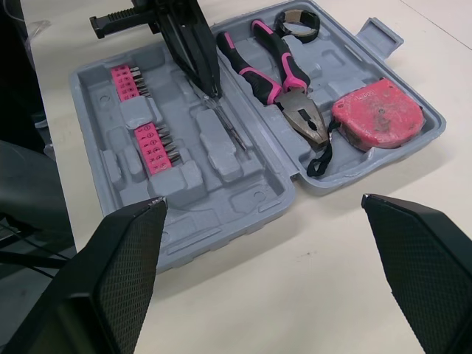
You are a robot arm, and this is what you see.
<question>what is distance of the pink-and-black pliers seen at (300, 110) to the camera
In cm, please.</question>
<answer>22.8 centimeters</answer>
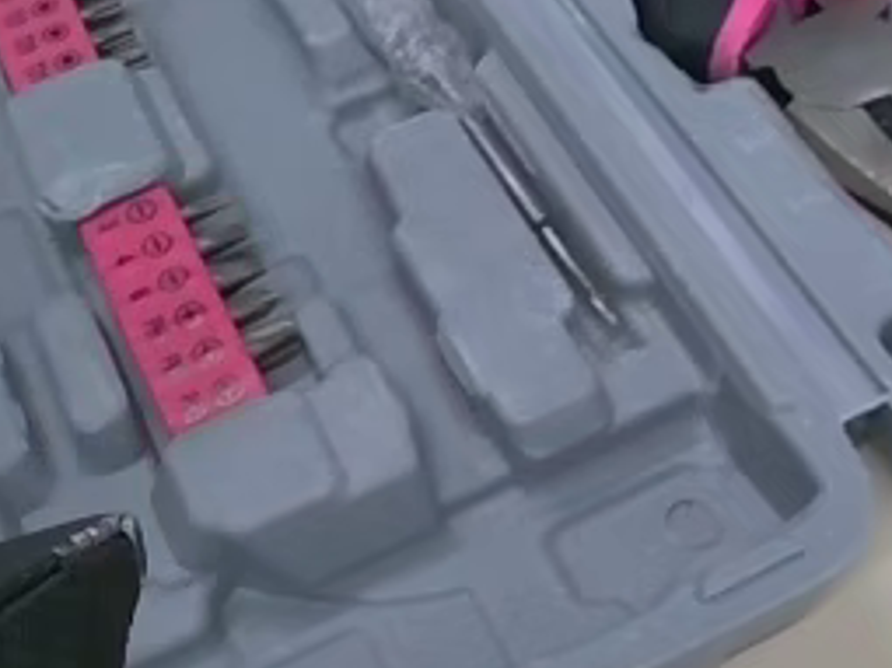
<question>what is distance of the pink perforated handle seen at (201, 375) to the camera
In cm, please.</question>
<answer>20.6 centimeters</answer>
